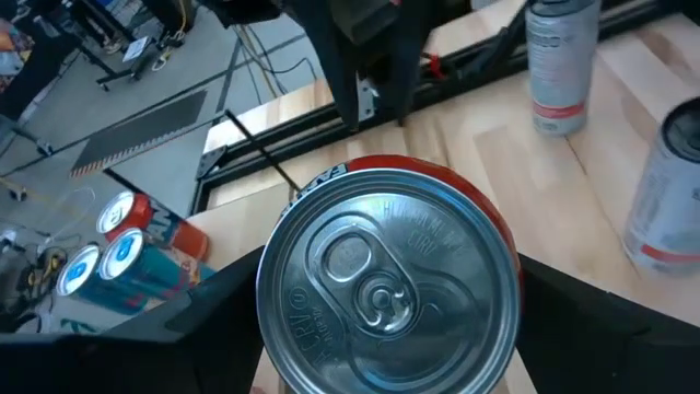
distance from the spot at (47, 285) to the spot at (265, 105)? Report lengths in metres. Just the number. Answer: 2.50
distance from the spot at (30, 96) to the spot at (190, 61)? Report lengths in metres. Just the number. Answer: 2.76
distance from the spot at (479, 126) to the spot at (190, 158)? Report lengths in metres. Just the number. Answer: 2.32
What's the distance from my viewpoint to the spot at (47, 285)? Report lengths in metres. Just the number. Answer: 2.27
what is distance of the spot at (207, 377) to the camera
Report lengths in metres. Just the number. Answer: 0.06
